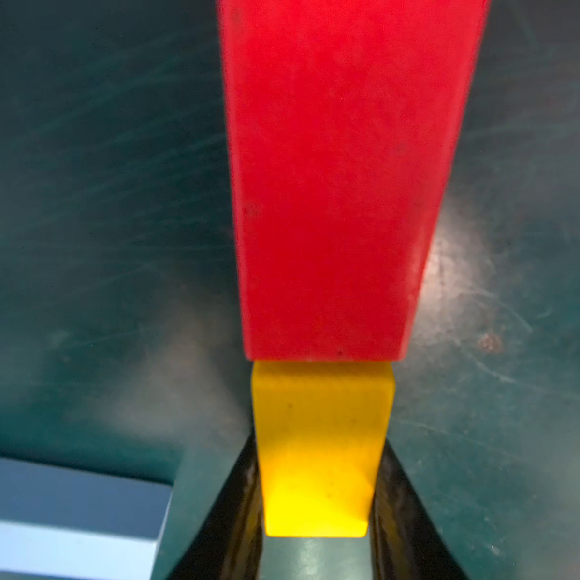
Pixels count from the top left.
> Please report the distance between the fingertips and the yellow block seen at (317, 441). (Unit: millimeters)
~32 mm.
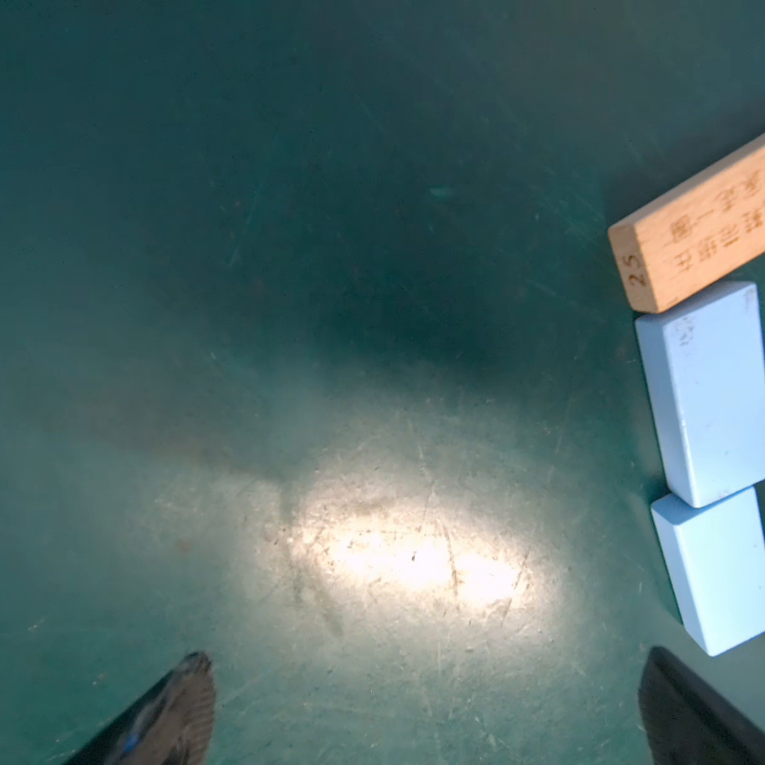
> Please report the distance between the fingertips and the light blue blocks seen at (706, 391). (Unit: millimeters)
~101 mm.
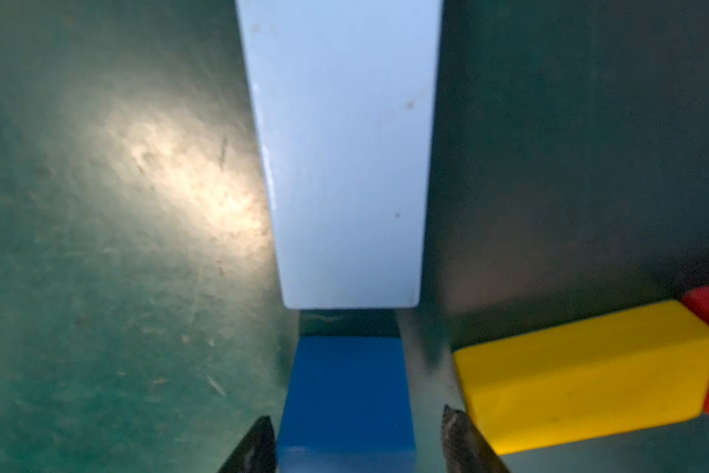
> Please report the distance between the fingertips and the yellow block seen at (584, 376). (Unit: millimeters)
~59 mm.
